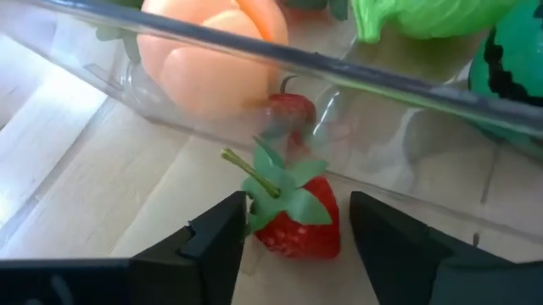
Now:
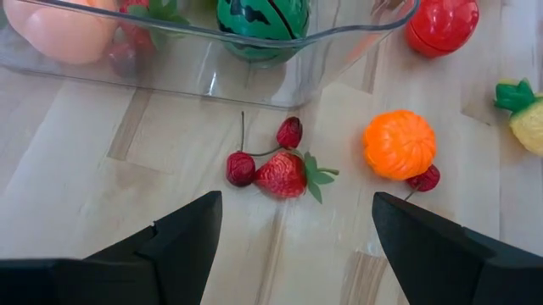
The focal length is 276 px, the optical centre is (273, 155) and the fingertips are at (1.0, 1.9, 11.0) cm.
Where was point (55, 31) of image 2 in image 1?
[195, 79]
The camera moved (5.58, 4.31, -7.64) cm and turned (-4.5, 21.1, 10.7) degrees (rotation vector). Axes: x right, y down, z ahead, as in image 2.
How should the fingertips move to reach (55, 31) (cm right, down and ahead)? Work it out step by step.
Same point in image 1: (195, 79)
Lens distortion: small
Corrected for the turn = (195, 79) rotated by (4.5, -21.1, -10.7) degrees = (42, 66)
Parallax in y = 66 - 31 = 35 px
Pixels from centre = 66 - 155 = -89 px
Depth = (focal length × move down - pixels from centre × move ahead) / parallax = (276 × 4.31 - (-89) × (-7.64)) / 35 = (1189.56 - 679.96) / 35 = 509.6 / 35 = 14.6 cm
Right of the camera ≈ -11.7 cm
Down from the camera ≈ -6.7 cm
From the fingertips = (right, down, depth) - fingertips = (-11.7, -6.7, 14.6) - (1.0, 1.9, 11.0) = (-12.7, -8.6, 3.6) cm
Between the fingers? no
